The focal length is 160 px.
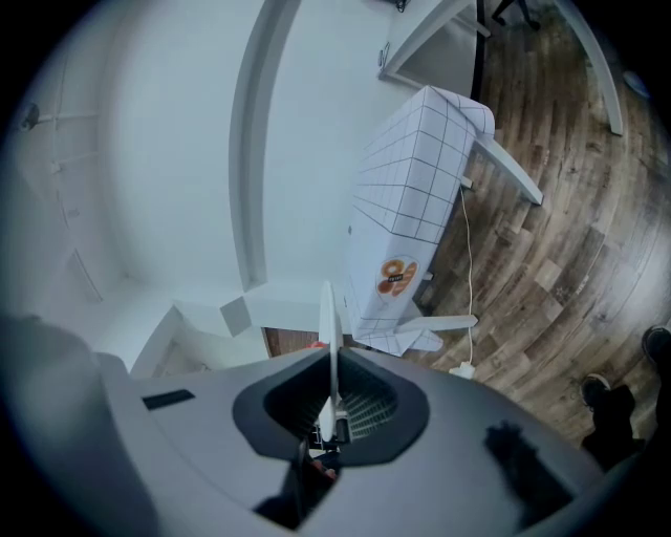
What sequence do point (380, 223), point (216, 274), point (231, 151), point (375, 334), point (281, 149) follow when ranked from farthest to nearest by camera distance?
point (216, 274), point (281, 149), point (231, 151), point (375, 334), point (380, 223)

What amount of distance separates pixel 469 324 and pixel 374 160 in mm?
844

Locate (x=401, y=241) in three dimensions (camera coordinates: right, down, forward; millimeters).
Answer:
(150, -57, 347)

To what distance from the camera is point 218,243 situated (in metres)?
0.87

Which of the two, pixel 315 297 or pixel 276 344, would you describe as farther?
pixel 276 344

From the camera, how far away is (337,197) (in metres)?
0.91

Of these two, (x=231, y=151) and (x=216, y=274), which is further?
(x=216, y=274)

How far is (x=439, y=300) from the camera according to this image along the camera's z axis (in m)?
0.90

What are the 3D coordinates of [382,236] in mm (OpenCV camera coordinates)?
(118, -77, 393)

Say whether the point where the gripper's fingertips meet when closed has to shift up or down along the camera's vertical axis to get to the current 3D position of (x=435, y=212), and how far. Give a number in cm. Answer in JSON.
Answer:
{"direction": "up", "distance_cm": 17.6}

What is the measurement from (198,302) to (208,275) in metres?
0.23

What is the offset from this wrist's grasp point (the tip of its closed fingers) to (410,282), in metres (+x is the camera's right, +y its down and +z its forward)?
(0.210, -0.009, 0.302)

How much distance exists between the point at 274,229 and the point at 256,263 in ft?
1.11

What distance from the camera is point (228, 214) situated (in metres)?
0.77

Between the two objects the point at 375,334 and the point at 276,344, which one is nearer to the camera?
the point at 375,334

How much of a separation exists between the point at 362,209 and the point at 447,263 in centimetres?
66.7

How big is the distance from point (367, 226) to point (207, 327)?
1.52m

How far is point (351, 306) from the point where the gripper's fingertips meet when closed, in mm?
546

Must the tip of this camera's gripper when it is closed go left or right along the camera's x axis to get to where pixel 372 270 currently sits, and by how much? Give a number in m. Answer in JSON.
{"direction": "right", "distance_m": 0.109}

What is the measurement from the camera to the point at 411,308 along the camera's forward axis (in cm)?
67.6

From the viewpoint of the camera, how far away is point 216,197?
2.337 feet

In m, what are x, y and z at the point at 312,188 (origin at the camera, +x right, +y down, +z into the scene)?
(-0.135, -0.459, 0.869)

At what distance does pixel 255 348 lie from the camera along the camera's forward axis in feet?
5.65

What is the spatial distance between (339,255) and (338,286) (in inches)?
12.14

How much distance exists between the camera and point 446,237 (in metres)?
0.88

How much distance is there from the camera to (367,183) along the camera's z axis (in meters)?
0.59

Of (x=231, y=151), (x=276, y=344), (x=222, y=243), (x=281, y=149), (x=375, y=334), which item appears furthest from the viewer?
(x=276, y=344)
